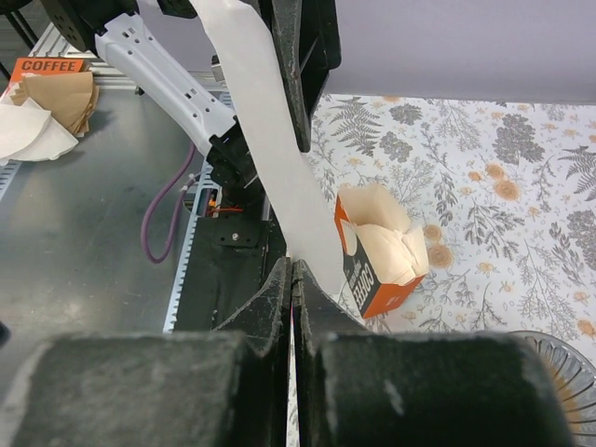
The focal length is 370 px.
Q1. Sideways adjustment for the orange carton @ (386, 261)?
A1. right by 11.2 centimetres

Q2. What depth does the camera see the orange carton @ (386, 261) at?
A2. about 43.9 centimetres

